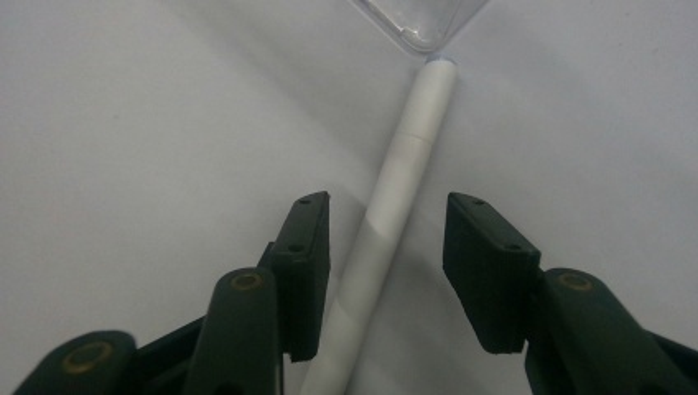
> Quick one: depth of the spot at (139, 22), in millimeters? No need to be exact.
Around 122 mm.
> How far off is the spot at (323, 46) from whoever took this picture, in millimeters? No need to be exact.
The camera is 122 mm from the spot at (323, 46).
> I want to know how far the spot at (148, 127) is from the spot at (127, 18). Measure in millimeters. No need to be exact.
The distance is about 40 mm.
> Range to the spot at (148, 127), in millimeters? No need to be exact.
The camera is 118 mm from the spot at (148, 127).
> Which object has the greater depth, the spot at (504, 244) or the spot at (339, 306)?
The spot at (339, 306) is the more distant one.
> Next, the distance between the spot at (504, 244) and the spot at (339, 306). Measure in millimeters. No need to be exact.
My estimate is 56 mm.
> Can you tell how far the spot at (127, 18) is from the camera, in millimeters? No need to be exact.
Maybe 122 mm.
